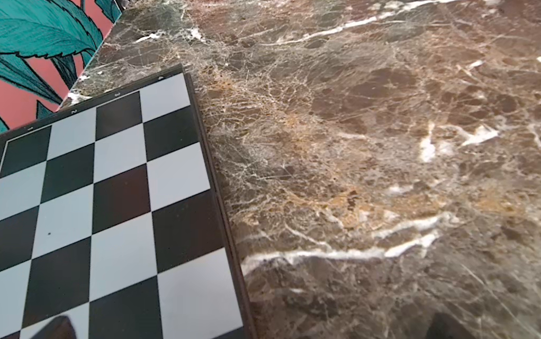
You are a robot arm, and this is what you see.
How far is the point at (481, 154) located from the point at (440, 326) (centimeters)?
13.2 centimetres
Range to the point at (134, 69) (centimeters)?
30.9 centimetres
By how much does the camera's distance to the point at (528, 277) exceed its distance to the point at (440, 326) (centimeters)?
6.6 centimetres
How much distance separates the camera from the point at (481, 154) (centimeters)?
19.8 centimetres
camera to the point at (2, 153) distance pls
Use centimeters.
24.3 centimetres
